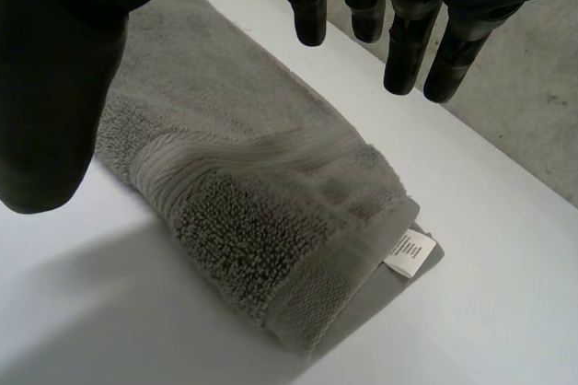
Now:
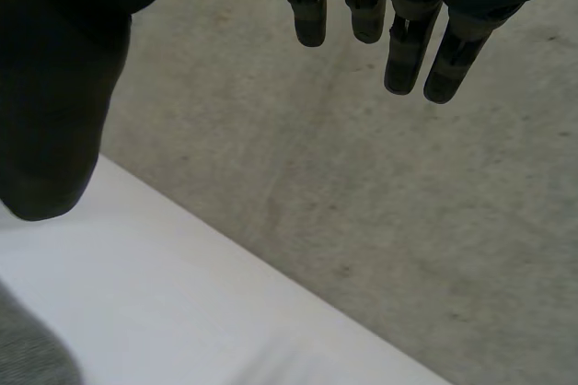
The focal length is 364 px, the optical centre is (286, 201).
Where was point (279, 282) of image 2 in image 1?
[361, 52]
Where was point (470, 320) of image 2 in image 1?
[570, 102]
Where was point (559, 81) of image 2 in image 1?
out of view
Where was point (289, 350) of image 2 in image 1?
[372, 92]
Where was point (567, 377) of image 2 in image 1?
out of view
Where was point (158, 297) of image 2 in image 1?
[247, 17]
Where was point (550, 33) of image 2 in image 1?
out of view
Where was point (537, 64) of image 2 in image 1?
out of view
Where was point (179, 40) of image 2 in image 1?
out of view
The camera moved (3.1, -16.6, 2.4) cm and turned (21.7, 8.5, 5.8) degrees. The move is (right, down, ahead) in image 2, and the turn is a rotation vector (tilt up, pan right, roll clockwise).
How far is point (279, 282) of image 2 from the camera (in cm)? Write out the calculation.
In image 1: (361, 52)
Lens distortion: small
Corrected for the turn = (361, 52) rotated by (-21.7, -8.5, -5.8) degrees = (295, 195)
Shift in y = 195 - 282 = -87 px
Pixels from centre = 195 - 201 = -6 px
Depth = (focal length * move down - pixels from centre * move ahead) / shift = (364 * (-16.6) - (-6) * 2.4) / (-87) = (-6042.4 - (-14.4)) / (-87) = -6028 / (-87) = 69.3 cm
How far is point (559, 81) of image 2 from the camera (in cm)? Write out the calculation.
In image 1: out of view, so can't triangulate
Depth: about 54.6 cm
